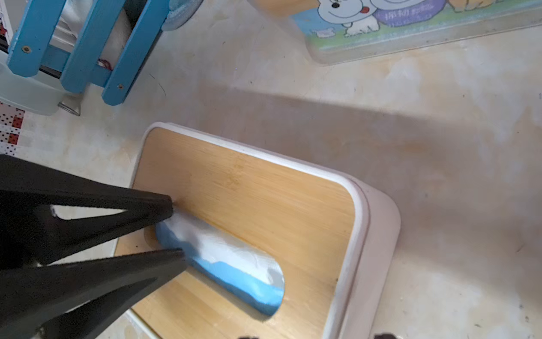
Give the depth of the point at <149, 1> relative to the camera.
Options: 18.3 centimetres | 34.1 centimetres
34.1 centimetres
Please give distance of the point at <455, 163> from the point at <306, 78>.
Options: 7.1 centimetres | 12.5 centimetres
12.5 centimetres
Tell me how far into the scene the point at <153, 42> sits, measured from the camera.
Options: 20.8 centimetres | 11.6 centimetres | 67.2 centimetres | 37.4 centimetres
37.4 centimetres
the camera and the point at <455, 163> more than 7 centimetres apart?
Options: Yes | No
Yes
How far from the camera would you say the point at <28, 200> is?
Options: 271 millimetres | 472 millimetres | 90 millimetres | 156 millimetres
156 millimetres
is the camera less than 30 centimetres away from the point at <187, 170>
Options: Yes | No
Yes
